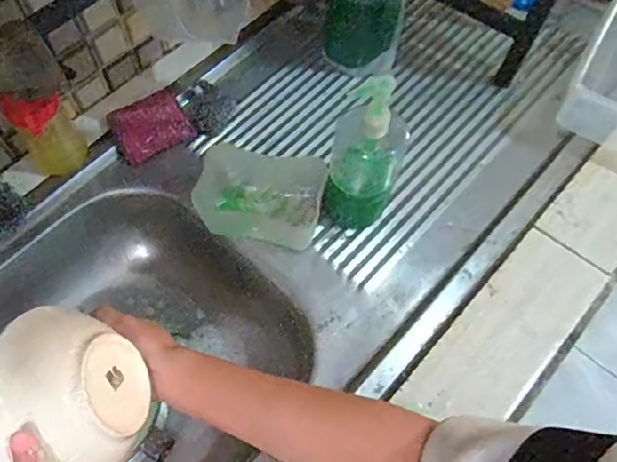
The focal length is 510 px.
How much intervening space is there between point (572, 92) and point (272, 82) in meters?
0.36

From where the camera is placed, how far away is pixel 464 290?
559 mm

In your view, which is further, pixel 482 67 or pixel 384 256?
pixel 482 67

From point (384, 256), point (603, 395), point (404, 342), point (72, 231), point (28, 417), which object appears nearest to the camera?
point (28, 417)

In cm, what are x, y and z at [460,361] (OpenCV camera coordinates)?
(14.7, 12.9, 53.0)

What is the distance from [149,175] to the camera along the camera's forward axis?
617 mm

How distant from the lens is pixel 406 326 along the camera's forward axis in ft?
1.81

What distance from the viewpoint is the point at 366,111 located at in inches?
18.54

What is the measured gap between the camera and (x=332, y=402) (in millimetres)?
384

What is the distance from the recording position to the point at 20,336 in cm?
38.4

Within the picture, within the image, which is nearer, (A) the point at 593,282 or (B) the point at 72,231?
(A) the point at 593,282

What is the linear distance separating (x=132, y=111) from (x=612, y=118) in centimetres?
56.4

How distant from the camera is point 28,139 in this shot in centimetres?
55.6

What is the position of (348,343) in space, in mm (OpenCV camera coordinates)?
(40, 118, 542)

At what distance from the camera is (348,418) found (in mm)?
374

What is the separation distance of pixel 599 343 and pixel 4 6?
68.95 inches

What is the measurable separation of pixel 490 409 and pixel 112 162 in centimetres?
51.0

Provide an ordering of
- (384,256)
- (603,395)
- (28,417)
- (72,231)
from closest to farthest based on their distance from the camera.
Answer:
(28,417)
(384,256)
(72,231)
(603,395)

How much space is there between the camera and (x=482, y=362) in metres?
0.54

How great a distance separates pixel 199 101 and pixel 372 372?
1.296 ft

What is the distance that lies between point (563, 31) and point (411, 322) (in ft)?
1.58

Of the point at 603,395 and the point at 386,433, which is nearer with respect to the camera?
the point at 386,433

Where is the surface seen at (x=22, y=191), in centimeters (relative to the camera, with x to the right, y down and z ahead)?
(-35.6, -4.9, 58.6)
